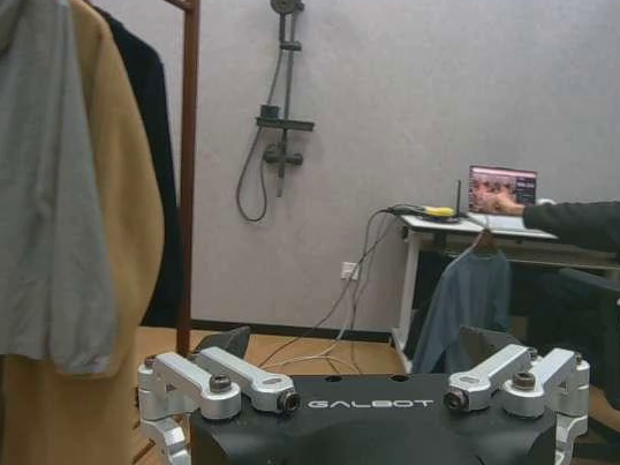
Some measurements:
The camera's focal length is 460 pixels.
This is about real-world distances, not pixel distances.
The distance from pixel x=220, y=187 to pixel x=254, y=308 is 0.7 m.
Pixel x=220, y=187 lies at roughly 2.3 m from the camera.
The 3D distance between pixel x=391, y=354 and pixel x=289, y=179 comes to 1.0 m.
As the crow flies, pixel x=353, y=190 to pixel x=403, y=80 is 0.6 m.
